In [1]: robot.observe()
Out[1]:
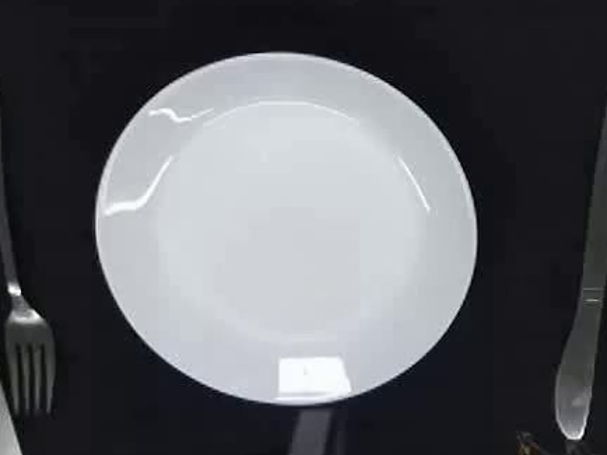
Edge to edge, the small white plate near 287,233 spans 19.0 cm.
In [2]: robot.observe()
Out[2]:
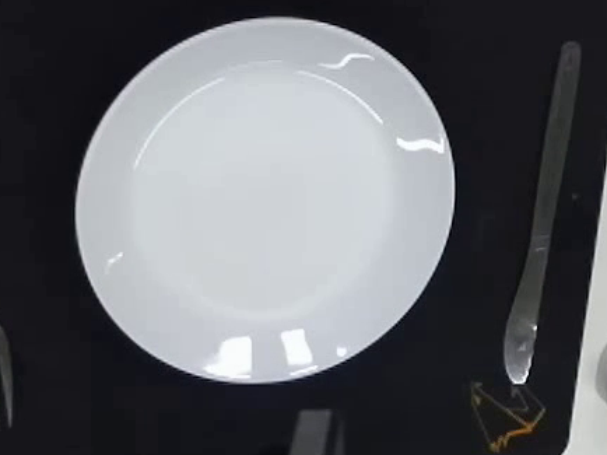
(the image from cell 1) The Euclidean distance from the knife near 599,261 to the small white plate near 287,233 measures 16.6 cm.
